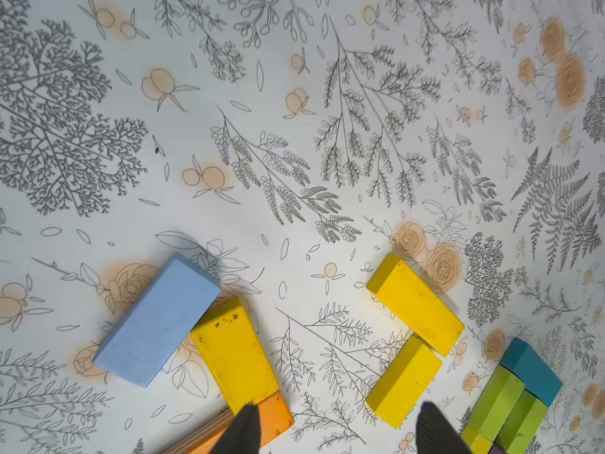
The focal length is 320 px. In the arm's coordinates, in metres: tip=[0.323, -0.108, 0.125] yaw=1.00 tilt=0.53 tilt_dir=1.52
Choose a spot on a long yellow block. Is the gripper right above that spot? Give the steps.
Long yellow block: at (224, 336)
Where the gripper would land: (251, 292)
Gap right in the image: about -0.019 m
Gap up in the image: about -0.016 m
Image right, in the arm's axes = (cos(yaw), sin(yaw)) = (cos(1.00), sin(1.00)) = (0.540, 0.841)
Image up, in the arm's axes = (-sin(yaw), cos(yaw)) = (-0.841, 0.540)
Move = gap right * image right + gap up * image up = -0.019 * (0.540, 0.841) + (-0.016) * (-0.841, 0.540) = (0.003, -0.025) m
Goal = tip + move = (0.323, -0.108) + (0.003, -0.025) = (0.326, -0.133) m
Distance to move = sqrt(0.003^2 + (-0.025)^2) = 0.025 m
Lined up (within 0.02 m)? 0.025 >= 0.02, so no
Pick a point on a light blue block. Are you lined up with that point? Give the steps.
Light blue block: at (147, 336)
Where the gripper would land: (251, 292)
Gap right in the image: about -0.055 m
Gap up in the image: about -0.008 m
Image right, in the arm's axes = (cos(yaw), sin(yaw)) = (cos(1.00), sin(1.00)) = (0.540, 0.841)
Image up, in the arm's axes = (-sin(yaw), cos(yaw)) = (-0.841, 0.540)
Move = gap right * image right + gap up * image up = -0.055 * (0.540, 0.841) + (-0.008) * (-0.841, 0.540) = (-0.023, -0.051) m
Goal = tip + move = (0.323, -0.108) + (-0.023, -0.051) = (0.300, -0.159) m
Distance to move = sqrt((-0.023)^2 + (-0.051)^2) = 0.056 m
Lined up (within 0.02 m)? 0.056 >= 0.02, so no
